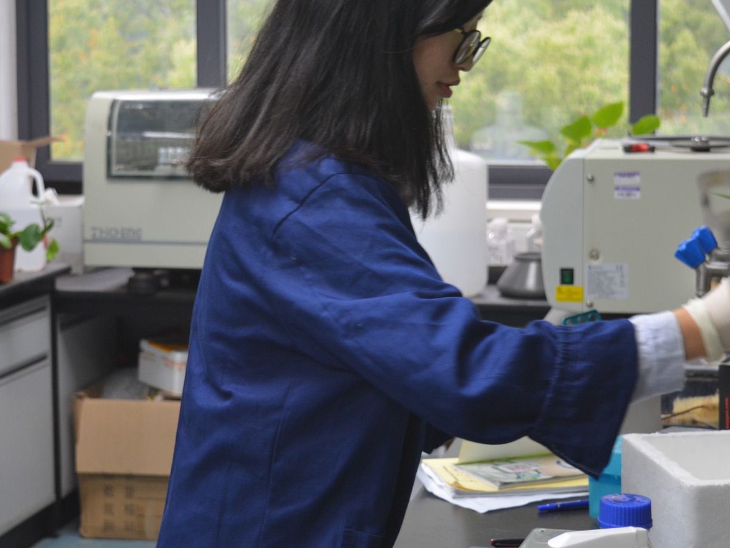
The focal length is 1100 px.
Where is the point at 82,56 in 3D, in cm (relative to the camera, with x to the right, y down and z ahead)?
(-105, -80, 403)

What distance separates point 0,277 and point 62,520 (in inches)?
33.6

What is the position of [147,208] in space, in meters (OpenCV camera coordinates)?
(-0.62, -0.19, 3.13)

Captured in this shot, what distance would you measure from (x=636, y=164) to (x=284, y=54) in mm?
1122

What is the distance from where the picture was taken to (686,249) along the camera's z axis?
1325 mm

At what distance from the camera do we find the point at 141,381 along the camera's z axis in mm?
3485

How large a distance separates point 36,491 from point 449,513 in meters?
2.16

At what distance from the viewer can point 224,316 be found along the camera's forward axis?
1066mm

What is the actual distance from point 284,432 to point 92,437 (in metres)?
2.40

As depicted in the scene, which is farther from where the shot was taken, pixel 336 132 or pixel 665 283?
pixel 665 283

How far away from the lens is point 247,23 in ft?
12.8

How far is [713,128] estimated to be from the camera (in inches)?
140

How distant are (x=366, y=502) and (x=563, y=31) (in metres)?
2.91

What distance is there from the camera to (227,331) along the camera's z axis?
1062mm

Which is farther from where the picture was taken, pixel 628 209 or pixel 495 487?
pixel 628 209

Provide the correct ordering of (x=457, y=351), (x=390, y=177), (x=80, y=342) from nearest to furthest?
1. (x=457, y=351)
2. (x=390, y=177)
3. (x=80, y=342)

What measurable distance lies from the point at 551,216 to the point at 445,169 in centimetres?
86

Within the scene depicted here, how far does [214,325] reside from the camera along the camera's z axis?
42.5 inches

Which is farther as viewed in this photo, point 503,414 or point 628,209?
point 628,209

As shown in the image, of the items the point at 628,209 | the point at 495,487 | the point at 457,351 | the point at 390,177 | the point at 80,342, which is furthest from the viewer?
the point at 80,342

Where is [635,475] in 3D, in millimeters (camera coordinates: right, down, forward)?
(276, 205, 1129)

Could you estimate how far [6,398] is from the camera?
3.08m

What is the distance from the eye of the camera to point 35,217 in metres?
3.38
